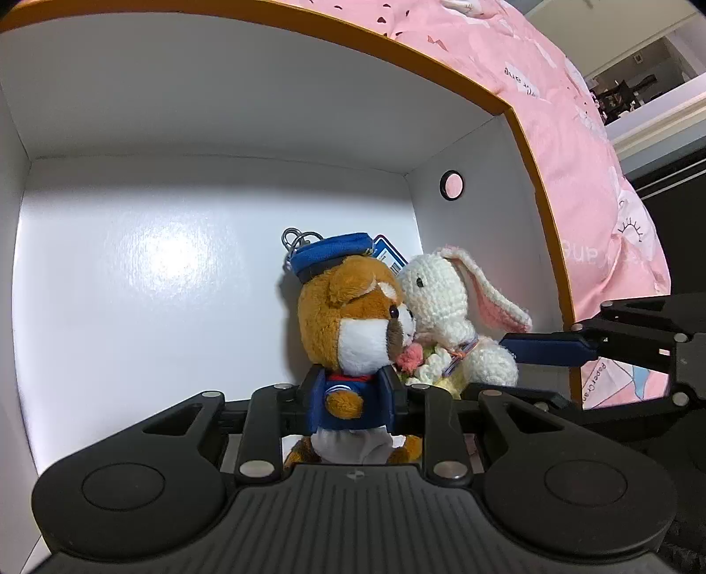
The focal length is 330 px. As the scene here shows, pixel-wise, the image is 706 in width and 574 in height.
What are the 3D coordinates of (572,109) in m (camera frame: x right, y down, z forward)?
(0.575, -0.489, 0.619)

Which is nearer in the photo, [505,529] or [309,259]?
[505,529]

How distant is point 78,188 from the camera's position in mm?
136

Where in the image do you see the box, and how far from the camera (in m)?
(220, 111), 0.150 m

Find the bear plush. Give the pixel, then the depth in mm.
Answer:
(347, 318), 149 mm

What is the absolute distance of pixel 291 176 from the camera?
0.21 m

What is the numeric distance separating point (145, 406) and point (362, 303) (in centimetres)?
12.7

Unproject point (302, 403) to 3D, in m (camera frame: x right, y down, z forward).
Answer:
(-0.017, 0.036, 0.106)

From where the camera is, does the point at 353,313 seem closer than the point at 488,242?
Yes

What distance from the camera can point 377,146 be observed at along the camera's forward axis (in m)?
0.22

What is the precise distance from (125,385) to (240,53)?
172mm

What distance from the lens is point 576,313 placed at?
0.927 ft

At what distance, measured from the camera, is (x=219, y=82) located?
128 millimetres

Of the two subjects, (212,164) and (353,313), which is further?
(212,164)

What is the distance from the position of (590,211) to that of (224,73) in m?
0.35

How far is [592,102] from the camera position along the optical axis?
86.0 cm

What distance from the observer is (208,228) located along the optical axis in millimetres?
178

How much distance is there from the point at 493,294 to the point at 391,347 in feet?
0.25

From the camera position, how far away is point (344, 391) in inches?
5.33
